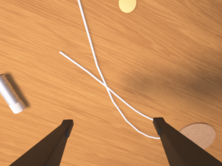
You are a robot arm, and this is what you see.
Along the viewing direction, how far away is the coaster seen at (199, 134)?
277 millimeters

Along the viewing direction, how far away is the battery seen at (8, 93)?
228 millimeters

Along the viewing direction, how far away is the coin seen at (127, 2)?
187 millimeters

Along the viewing direction, how far away is the spot at (198, 49)?
212 millimeters

Along the viewing direction, how far away is the spot at (125, 88)?
242 millimeters

